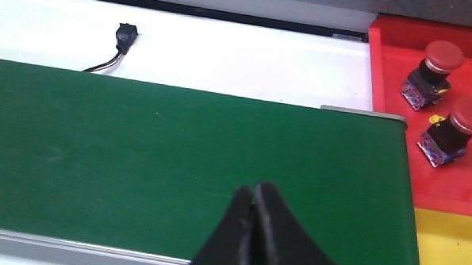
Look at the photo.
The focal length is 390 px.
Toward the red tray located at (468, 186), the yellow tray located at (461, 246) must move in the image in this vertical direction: up.
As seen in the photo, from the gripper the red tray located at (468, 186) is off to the right.
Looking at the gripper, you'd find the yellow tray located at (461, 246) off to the right in this shot.
